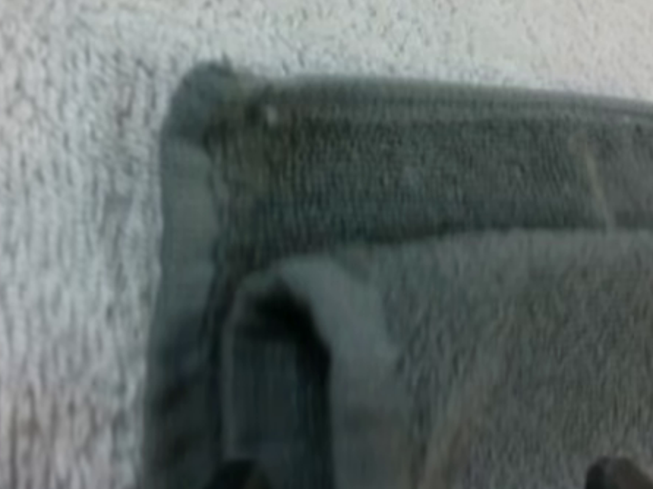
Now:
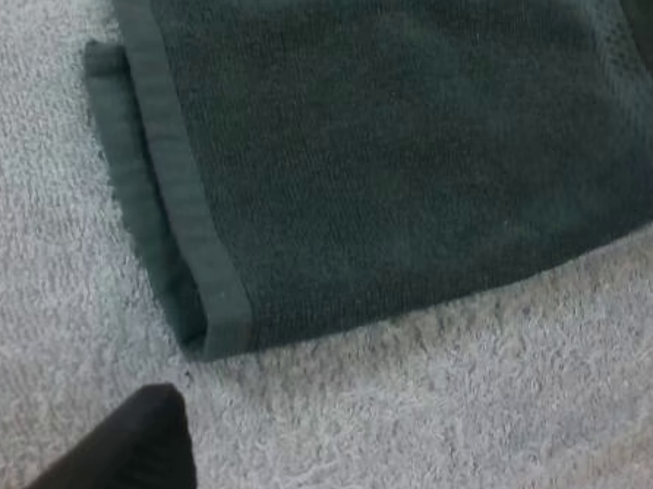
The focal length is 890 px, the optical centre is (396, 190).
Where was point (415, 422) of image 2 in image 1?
out of view
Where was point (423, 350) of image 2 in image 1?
out of view
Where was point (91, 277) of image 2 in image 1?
out of view
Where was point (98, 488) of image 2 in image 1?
on the gripper
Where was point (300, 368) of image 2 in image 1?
out of view
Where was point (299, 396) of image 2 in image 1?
out of view
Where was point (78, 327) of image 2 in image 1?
out of view
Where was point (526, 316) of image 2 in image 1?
out of view
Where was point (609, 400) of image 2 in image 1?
out of view
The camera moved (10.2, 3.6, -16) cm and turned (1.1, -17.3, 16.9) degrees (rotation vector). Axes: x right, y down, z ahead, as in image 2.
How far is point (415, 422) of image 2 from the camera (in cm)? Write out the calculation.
Same point in image 1: out of view, so can't triangulate
Estimated depth: about 30.7 cm
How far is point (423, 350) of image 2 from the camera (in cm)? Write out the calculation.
Same point in image 1: out of view, so can't triangulate
Estimated depth: about 31.8 cm
